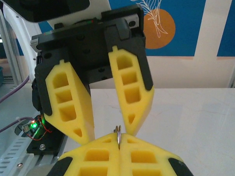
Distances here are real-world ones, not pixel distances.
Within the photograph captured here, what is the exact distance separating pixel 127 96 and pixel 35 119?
366 mm

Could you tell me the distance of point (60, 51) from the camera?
116 millimetres

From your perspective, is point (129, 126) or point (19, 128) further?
point (19, 128)

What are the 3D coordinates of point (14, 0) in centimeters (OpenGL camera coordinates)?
(-5.6, 4.8, -8.2)

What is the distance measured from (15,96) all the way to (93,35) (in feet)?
1.919

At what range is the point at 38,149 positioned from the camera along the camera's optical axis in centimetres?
33.5

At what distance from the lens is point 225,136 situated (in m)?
0.395

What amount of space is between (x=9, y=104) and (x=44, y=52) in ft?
1.677

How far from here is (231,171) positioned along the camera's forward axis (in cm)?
30.4

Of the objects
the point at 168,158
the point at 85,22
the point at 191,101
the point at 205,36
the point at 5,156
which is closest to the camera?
the point at 168,158

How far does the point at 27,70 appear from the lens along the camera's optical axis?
664 millimetres

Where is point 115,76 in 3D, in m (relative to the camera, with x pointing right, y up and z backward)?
(-0.001, 0.008, -0.105)

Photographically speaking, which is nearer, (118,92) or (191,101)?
(118,92)

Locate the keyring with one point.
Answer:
(118, 136)

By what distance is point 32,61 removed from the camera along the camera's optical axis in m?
0.338

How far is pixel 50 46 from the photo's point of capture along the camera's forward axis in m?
0.119

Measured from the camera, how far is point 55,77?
0.354 ft

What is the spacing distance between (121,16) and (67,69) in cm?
6.3
